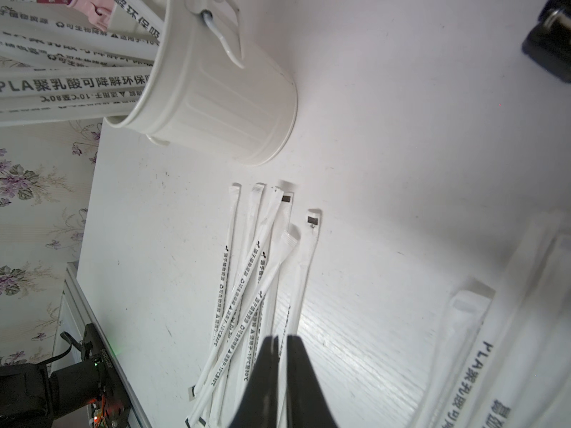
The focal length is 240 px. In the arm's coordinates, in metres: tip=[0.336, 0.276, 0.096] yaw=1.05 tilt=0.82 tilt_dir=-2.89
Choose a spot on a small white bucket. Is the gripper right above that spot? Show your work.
Small white bucket: at (211, 106)
Where the gripper would land: (356, 300)
Gap right in the picture ≈ -0.060 m
Gap up in the picture ≈ 0.117 m
Picture right, in the arm's axes = (cos(yaw), sin(yaw)) = (cos(1.05), sin(1.05)) = (0.498, 0.867)
Picture up, in the arm's axes = (-sin(yaw), cos(yaw)) = (-0.867, 0.498)
Move = gap right × picture right + gap up × picture up = -0.060 × (0.498, 0.867) + 0.117 × (-0.867, 0.498) = (-0.131, 0.006) m
Goal = tip + move = (0.336, 0.276) + (-0.131, 0.006) = (0.205, 0.282) m
Distance to move = √((-0.131)² + 0.006²) = 0.131 m
Lined up (within 0.02 m)? 0.131 ≥ 0.02, so no
